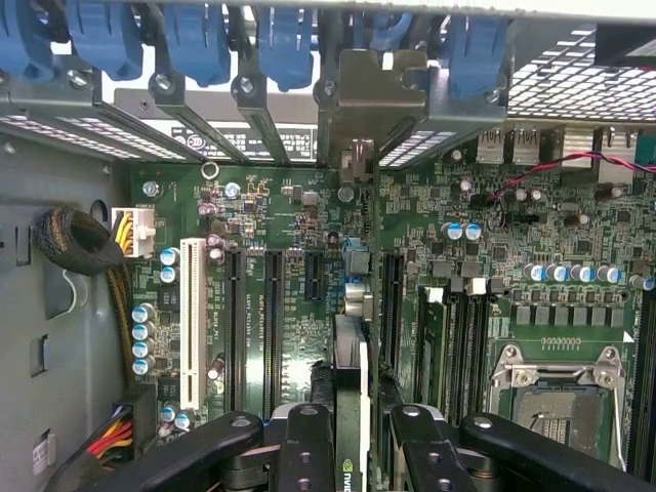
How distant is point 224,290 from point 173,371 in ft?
0.169

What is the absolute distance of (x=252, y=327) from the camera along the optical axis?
213 millimetres

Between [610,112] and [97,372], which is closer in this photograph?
[610,112]

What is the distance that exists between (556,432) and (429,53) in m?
0.218

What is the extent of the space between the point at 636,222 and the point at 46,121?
268 mm

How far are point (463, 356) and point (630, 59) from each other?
16.6 cm

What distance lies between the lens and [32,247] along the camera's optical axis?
0.146m

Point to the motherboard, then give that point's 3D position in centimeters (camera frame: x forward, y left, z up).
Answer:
[287, 220], at (21.0, 2.0, 1.5)

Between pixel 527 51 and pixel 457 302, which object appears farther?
pixel 457 302

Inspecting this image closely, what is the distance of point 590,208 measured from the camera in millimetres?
214

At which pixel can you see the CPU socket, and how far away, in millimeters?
(559, 395), 220 millimeters

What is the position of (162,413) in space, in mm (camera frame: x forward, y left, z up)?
(208, 85, -85)

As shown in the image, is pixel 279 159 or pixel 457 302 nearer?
pixel 279 159

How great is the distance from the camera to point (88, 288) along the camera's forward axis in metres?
0.177

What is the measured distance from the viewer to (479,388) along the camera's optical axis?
21.8 cm

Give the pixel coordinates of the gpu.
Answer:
(352, 360)

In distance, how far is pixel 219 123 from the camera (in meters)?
0.122

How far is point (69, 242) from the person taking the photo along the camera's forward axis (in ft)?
0.479

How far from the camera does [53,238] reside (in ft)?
0.471

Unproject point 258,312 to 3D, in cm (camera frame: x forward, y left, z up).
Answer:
(21.2, 3.6, -3.2)
